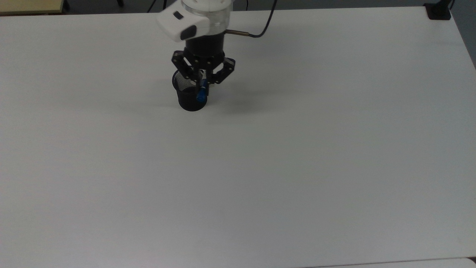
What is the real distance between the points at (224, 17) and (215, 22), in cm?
2.1
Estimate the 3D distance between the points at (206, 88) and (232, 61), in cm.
8.8
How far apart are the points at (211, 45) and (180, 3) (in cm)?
9.0
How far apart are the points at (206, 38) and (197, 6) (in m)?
0.066
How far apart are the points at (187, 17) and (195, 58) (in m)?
0.117
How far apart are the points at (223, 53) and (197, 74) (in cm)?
7.1
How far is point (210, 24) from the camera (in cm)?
57.2
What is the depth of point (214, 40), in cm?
61.0
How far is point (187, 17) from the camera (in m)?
0.555
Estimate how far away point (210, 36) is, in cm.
60.5
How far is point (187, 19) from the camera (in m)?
0.553
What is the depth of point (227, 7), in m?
0.565
